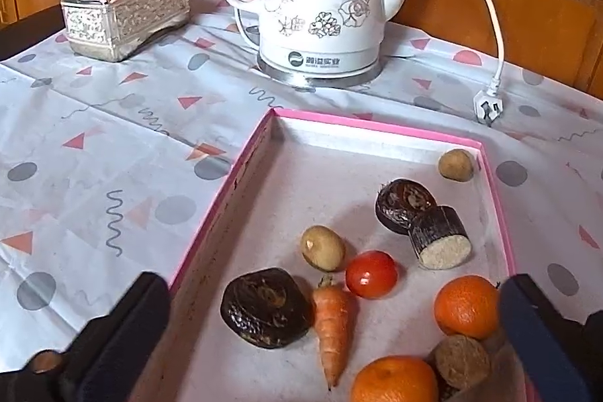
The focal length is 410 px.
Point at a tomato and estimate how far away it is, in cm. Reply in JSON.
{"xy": [370, 273], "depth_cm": 22.3}
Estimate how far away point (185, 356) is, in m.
0.186
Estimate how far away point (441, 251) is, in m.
0.243
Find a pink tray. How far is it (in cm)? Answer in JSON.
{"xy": [217, 217], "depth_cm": 24.8}
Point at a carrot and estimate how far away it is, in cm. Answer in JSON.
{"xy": [335, 323], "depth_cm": 20.1}
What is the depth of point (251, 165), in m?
0.307
